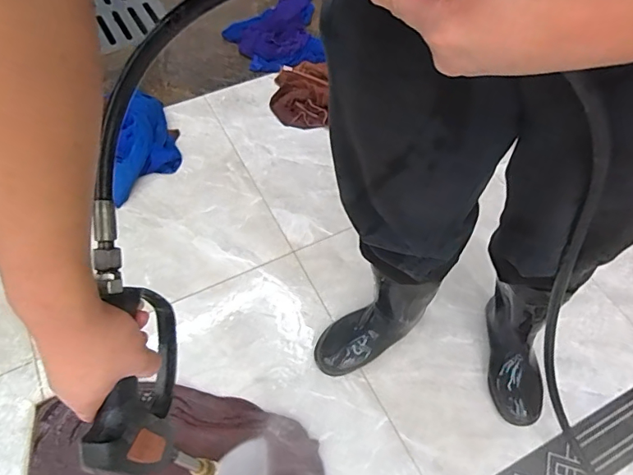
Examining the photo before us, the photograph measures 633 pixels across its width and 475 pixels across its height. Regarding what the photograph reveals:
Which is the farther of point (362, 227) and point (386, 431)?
point (386, 431)

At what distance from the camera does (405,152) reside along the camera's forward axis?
1.668 feet

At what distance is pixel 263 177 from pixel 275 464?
0.687 m

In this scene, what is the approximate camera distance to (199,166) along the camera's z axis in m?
1.226

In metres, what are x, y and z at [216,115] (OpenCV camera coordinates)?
(-0.288, -0.346, 1.319)

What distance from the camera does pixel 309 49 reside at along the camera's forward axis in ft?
4.799

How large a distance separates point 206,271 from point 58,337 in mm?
764

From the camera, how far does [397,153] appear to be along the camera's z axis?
0.511 metres

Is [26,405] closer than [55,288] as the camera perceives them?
No

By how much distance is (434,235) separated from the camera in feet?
2.058

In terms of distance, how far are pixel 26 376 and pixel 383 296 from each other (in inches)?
28.25

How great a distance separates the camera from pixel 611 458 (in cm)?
91.1

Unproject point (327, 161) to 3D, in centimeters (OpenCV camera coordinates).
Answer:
(2.5, -20.3, 126.1)

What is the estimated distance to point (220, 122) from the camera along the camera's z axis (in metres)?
1.310

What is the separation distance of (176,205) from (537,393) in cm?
89.7

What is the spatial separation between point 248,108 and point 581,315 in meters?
0.991

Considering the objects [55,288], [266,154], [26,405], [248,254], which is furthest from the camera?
[266,154]

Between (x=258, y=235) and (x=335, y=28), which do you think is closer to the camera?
(x=335, y=28)

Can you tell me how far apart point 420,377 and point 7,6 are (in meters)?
0.919

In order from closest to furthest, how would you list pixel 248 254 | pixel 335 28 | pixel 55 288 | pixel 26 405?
pixel 55 288
pixel 335 28
pixel 26 405
pixel 248 254

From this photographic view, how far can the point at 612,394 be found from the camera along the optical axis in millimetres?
982

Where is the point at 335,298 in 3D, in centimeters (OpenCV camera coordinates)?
(3.9, 13.7, 105.0)

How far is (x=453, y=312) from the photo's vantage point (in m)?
1.044
